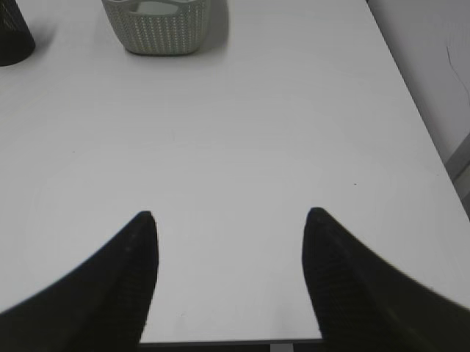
how far do the fingers have to go forward to get to the pale green plastic oval basket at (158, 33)
I need it in cm.
Answer:
43.3 centimetres.
Where do I need to move, side to side and up and down, to be pointing at the pale green plastic oval basket in cm?
Answer:
Left: 9.5 centimetres, up: 2.9 centimetres.
